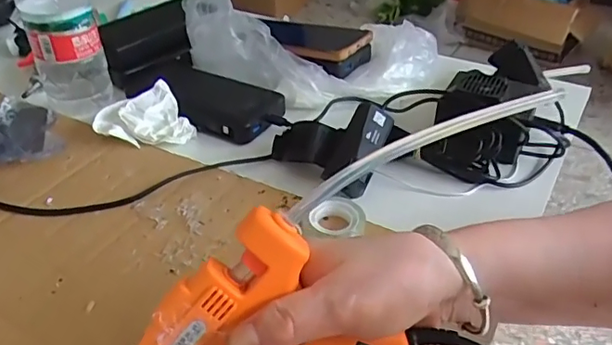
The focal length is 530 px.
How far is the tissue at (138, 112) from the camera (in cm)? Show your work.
Endpoints: (94, 131), (171, 91)
Physical size ≈ 8.1 cm
Size in pixels = √((171 − 94)² + (131 − 91)²) = 87 px
Distance from the camera = focal length × physical size ÷ size in pixels = 530 × 8.1 ÷ 87 = 49.3 cm
